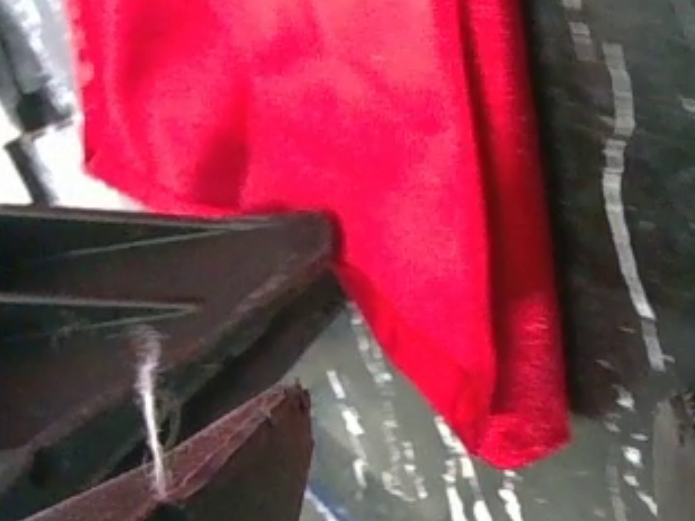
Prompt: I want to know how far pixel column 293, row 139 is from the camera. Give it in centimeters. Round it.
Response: ~23 centimeters

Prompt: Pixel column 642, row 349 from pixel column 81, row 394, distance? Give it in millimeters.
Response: ~120 millimeters

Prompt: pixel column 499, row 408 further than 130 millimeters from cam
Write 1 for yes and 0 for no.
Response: 1

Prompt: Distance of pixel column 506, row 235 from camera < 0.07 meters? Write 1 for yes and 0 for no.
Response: 0

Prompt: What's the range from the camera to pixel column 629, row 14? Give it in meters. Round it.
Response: ~0.12 meters

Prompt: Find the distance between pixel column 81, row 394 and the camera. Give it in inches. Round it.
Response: ~8 inches

